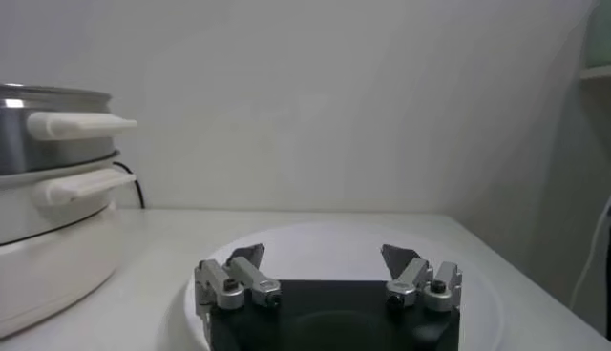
Relative to the camera, the white plate seen at (315, 234) sits at a depth of 46.3 centimetres.
The steamer seen at (38, 144) has a depth from the camera of 27.6 centimetres.
The distance between the camera and point (348, 236) comes out to 46.6 centimetres.
The camera is separated from point (95, 262) by 34.6 centimetres.
A string stretched from the white plate seen at (315, 234) to the steamer seen at (38, 144) would measure 33.3 centimetres.
The depth at point (120, 260) is 40.6 centimetres.
When point (81, 105) and point (197, 140) are compared by distance to the camera, the closer is point (81, 105).
The distance from the camera to point (122, 281) is 37.5 centimetres.
